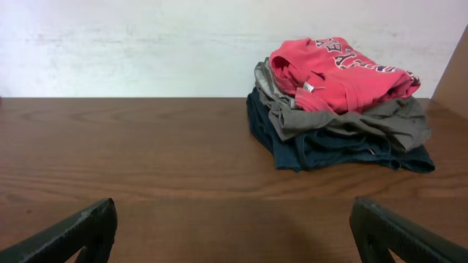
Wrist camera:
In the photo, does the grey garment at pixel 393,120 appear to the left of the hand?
No
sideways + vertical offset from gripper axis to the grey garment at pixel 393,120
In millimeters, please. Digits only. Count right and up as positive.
239, -61
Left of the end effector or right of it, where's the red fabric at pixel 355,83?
right
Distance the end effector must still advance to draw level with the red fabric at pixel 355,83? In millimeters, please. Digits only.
267
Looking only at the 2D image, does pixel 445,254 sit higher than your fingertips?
No
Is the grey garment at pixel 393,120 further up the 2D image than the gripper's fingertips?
Yes
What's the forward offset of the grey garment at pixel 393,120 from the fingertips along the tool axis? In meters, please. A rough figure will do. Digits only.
0.25
